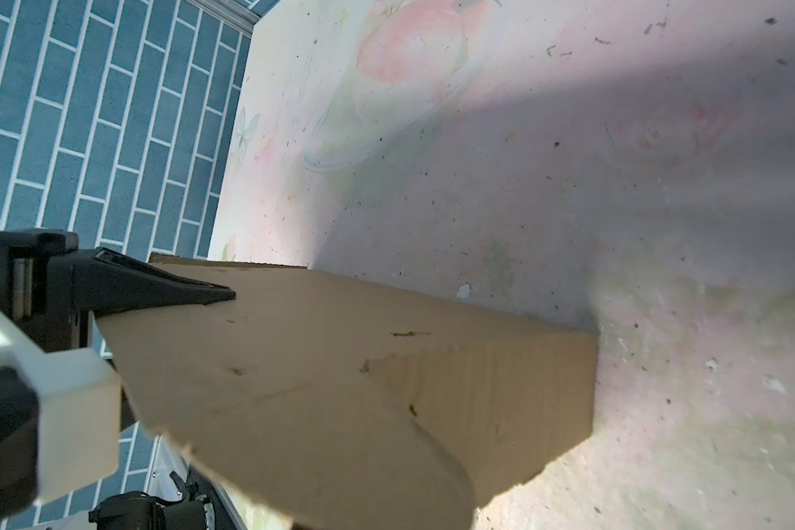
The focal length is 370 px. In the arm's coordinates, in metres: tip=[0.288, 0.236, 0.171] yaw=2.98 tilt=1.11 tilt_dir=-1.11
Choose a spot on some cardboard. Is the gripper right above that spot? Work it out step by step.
Cardboard: pixel (448, 394)
Spot straight below the gripper: (478, 438)
Offset right in the image ≈ 0.003 m
Offset up in the image ≈ 0.015 m
Image right, in the arm's axes = (cos(yaw), sin(yaw)) = (cos(2.98), sin(2.98)) = (-0.987, 0.161)
Image up, in the arm's axes = (-sin(yaw), cos(yaw)) = (-0.161, -0.987)
Move = offset right × image right + offset up × image up = 0.003 × (-0.987, 0.161) + 0.015 × (-0.161, -0.987) = (-0.005, -0.014) m
Goal = tip + move = (0.288, 0.236) + (-0.005, -0.014) = (0.283, 0.222) m
Length of the move = √((-0.005)² + (-0.014)²) = 0.015 m
Lined up (within 0.02 m)? 0.015 < 0.02, so yes
